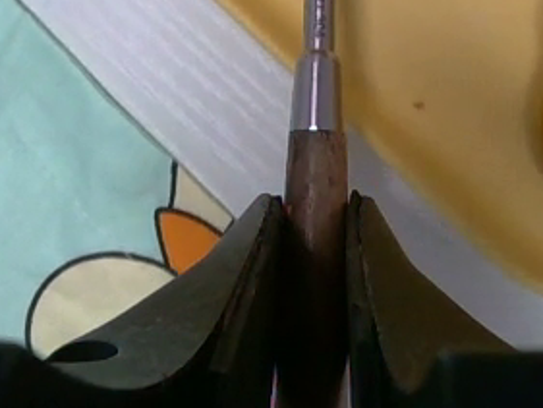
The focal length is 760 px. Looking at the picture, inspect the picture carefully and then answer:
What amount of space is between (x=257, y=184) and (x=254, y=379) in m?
0.087

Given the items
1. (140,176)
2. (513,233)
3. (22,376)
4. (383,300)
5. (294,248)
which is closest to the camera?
(22,376)

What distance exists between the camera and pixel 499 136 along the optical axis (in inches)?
6.32

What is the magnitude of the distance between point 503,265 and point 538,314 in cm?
1.6

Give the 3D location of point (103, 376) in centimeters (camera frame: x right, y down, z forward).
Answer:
(-1.4, 1.5, 6.8)

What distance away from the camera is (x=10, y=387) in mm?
37

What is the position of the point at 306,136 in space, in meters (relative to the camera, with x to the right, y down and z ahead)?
(0.006, -0.012, 0.135)

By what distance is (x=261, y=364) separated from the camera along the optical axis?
0.106 metres

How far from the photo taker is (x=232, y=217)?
18.3 centimetres

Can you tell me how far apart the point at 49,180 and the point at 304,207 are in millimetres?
86

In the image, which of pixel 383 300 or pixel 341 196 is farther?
pixel 341 196

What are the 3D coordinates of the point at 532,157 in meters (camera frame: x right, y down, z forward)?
(0.057, -0.010, 0.160)

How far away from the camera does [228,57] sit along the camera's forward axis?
17.4cm

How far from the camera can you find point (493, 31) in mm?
156

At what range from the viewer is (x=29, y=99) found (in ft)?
0.619

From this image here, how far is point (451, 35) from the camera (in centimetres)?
15.8

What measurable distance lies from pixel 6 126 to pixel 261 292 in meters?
0.113

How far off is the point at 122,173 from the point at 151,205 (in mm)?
11

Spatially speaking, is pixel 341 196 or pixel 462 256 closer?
pixel 341 196

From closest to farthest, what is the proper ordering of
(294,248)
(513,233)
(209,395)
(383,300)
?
(209,395), (383,300), (294,248), (513,233)

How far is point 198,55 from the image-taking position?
0.575 ft

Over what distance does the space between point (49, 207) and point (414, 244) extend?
90 mm

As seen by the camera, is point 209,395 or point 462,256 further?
point 462,256
